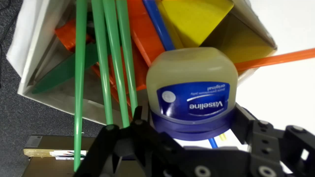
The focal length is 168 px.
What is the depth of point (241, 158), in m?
0.08
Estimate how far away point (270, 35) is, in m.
0.14
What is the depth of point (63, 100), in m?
0.19
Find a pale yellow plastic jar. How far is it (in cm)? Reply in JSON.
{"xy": [191, 71], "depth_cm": 12.0}
